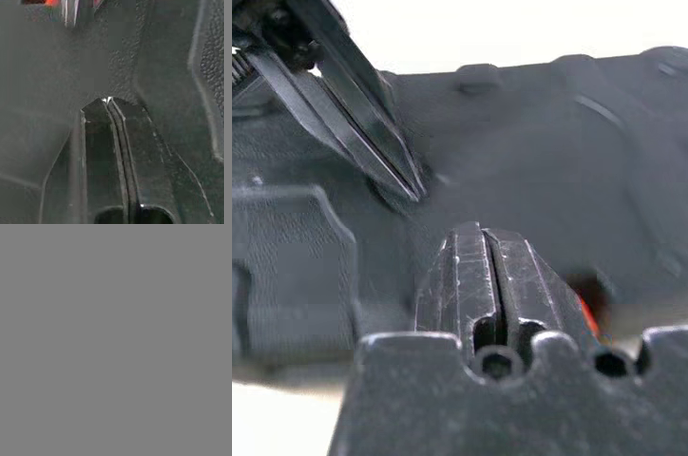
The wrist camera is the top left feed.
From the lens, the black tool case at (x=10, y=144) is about 11.6 centimetres away.
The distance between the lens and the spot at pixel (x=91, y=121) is 8.2 centimetres.
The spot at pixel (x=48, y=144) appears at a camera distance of 11.0 centimetres.
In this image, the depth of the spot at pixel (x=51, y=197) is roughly 6.4 centimetres.
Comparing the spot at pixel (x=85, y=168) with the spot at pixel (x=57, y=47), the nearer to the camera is the spot at pixel (x=85, y=168).
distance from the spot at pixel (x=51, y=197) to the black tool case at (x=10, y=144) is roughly 5.7 centimetres
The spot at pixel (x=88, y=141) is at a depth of 7.3 centimetres.
